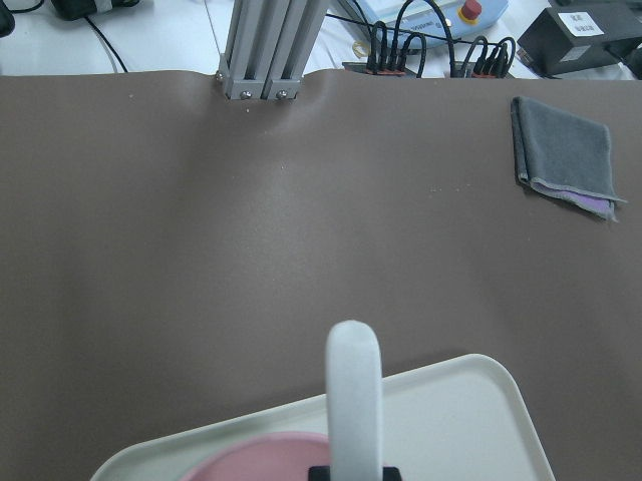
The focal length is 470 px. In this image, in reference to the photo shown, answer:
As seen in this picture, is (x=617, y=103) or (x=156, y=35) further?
(x=617, y=103)

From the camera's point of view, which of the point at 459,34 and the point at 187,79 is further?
the point at 459,34

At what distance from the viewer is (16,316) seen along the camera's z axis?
28.4 cm

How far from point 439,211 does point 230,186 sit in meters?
0.192

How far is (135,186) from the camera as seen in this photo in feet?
1.132

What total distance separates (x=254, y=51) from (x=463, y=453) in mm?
342

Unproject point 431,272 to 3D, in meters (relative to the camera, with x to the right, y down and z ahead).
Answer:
(0.094, 0.025, 0.398)

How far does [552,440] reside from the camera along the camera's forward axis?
0.367 metres

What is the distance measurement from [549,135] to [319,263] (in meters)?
0.322

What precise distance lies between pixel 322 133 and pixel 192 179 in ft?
0.423

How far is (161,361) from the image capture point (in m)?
0.300

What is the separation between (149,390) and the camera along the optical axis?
0.291 m

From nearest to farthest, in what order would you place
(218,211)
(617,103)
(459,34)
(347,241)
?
1. (218,211)
2. (347,241)
3. (617,103)
4. (459,34)

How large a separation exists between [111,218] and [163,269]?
0.168 ft

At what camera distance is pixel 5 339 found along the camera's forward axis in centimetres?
27.7

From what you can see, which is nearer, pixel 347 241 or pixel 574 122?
pixel 347 241

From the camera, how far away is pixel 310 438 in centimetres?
20.5

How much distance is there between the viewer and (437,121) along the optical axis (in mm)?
482

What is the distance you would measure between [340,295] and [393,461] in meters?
0.122

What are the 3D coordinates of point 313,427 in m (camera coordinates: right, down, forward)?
(-0.005, 0.123, 0.311)

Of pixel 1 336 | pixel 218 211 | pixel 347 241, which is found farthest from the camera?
pixel 347 241

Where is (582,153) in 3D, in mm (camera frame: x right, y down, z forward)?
(293, -101, 523)

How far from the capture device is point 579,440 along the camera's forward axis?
1.228 feet
